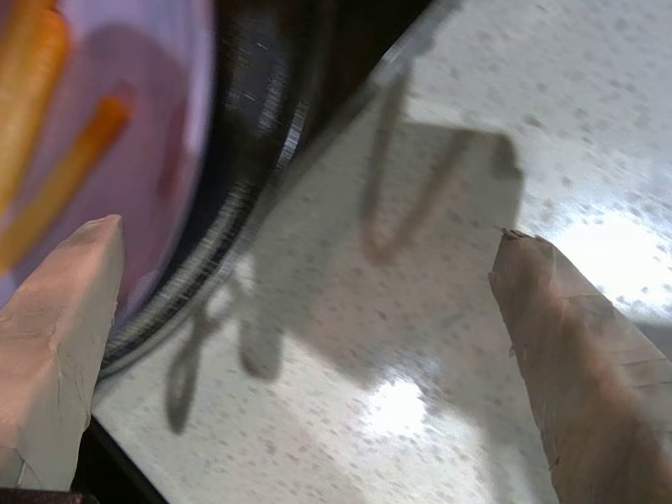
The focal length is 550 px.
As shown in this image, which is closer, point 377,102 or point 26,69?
point 26,69

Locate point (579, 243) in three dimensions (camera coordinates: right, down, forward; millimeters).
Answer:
(79, -3, 192)

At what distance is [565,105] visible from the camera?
0.185 meters

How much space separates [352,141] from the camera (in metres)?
0.200

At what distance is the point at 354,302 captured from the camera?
211 millimetres

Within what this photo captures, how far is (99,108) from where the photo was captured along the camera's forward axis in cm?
15.3

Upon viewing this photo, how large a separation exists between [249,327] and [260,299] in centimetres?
1.4

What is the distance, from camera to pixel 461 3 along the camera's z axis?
0.605 ft

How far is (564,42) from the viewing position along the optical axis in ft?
0.596

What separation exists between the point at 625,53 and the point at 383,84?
72 millimetres

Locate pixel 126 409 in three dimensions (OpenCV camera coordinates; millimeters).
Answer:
(-99, 74, 243)

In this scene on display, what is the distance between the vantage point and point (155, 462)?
0.246 meters

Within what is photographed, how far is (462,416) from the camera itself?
21.2cm

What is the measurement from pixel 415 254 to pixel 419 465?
86mm

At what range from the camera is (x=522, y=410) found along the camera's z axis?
20.7 centimetres

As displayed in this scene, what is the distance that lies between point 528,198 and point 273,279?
9.6 cm

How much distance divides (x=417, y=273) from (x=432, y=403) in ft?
0.169

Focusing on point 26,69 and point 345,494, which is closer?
point 26,69

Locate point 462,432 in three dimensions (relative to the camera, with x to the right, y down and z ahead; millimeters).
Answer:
(48, 69, 214)

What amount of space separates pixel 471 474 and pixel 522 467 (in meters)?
0.019
